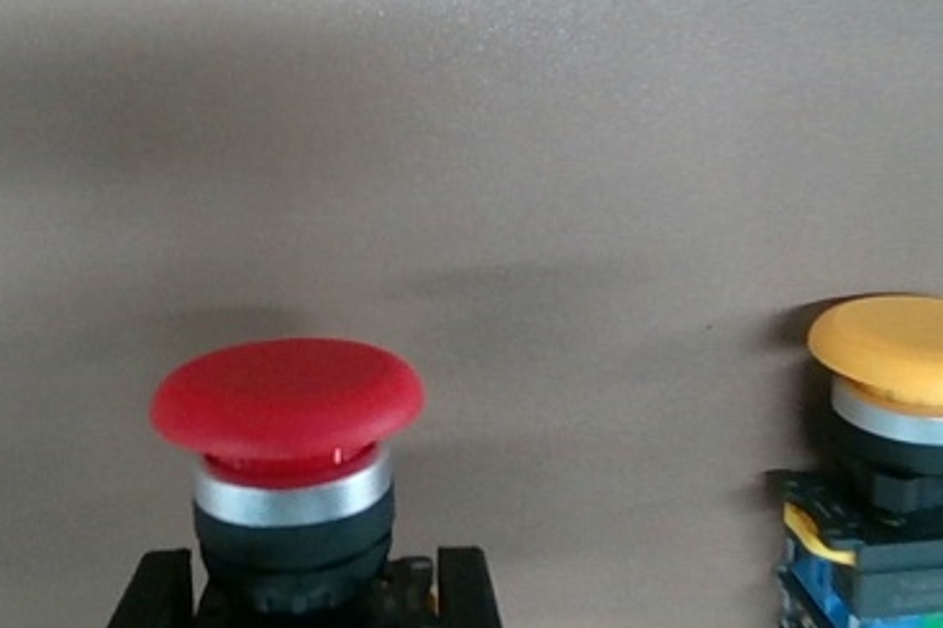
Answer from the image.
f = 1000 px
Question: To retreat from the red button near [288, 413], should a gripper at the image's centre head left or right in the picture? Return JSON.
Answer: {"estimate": "right"}

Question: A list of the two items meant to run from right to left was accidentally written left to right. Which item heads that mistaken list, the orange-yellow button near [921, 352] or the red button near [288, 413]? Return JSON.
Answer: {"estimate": "the red button"}

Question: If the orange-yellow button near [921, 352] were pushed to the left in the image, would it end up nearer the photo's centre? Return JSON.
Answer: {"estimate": "yes"}

